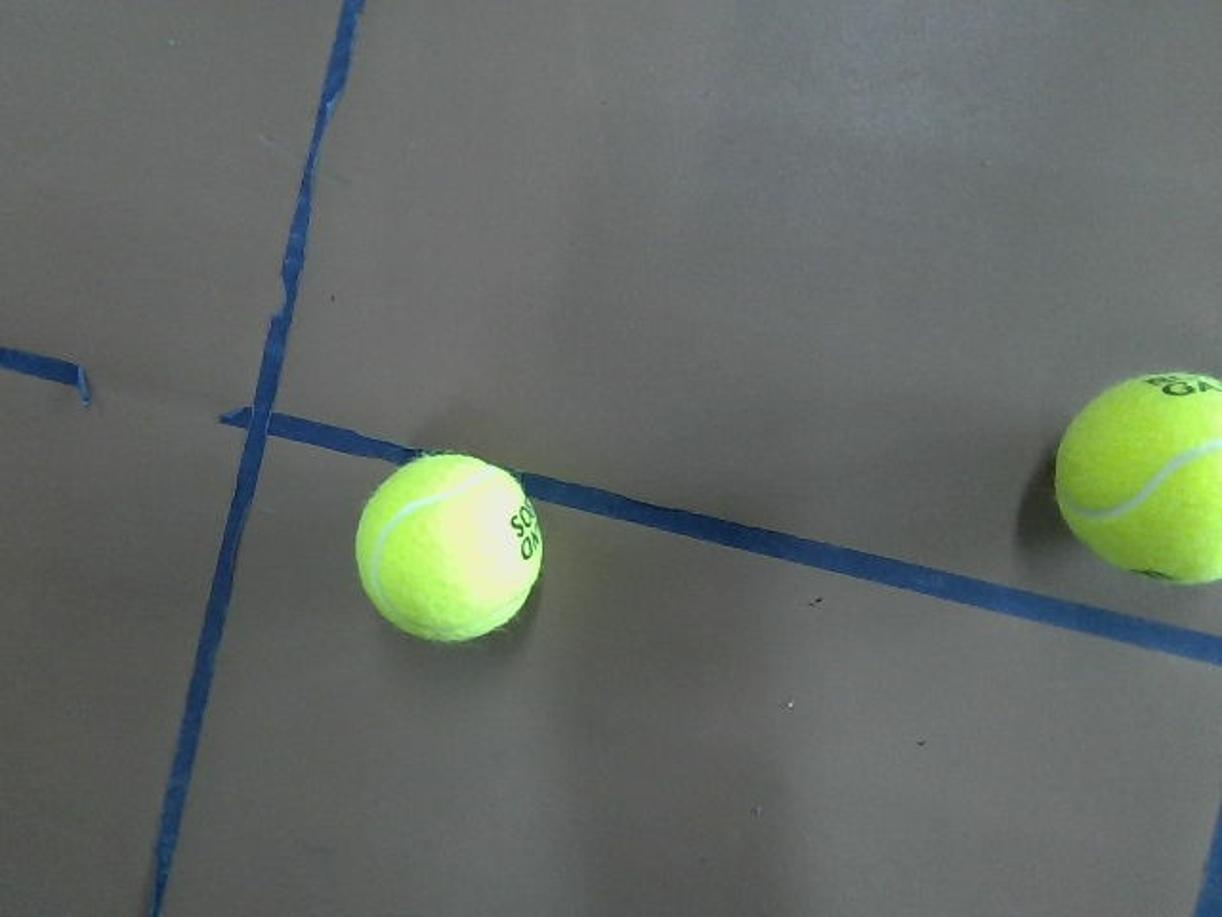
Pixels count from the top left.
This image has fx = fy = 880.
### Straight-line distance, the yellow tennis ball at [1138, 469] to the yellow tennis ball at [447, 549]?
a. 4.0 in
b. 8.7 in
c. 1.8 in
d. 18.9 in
b

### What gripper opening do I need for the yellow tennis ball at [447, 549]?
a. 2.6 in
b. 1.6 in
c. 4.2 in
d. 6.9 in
a

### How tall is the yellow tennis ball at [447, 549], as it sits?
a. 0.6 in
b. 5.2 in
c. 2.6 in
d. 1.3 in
c

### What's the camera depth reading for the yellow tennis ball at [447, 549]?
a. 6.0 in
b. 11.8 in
b

